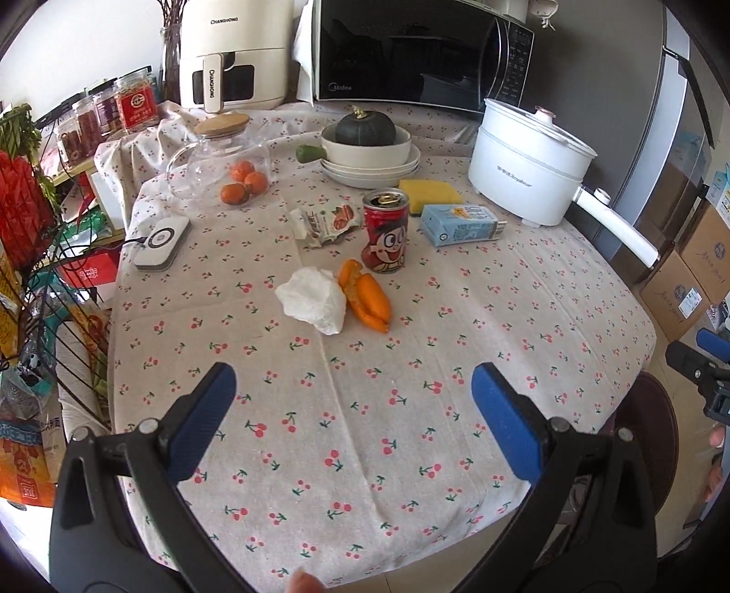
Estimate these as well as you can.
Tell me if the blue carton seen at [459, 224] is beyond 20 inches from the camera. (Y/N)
N
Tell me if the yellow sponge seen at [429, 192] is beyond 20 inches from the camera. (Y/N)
N
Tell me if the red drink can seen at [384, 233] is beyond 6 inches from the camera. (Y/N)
Y
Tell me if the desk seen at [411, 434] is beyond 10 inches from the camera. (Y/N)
N
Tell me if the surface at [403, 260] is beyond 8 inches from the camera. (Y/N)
Y
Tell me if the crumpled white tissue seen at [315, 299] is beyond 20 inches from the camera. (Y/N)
N
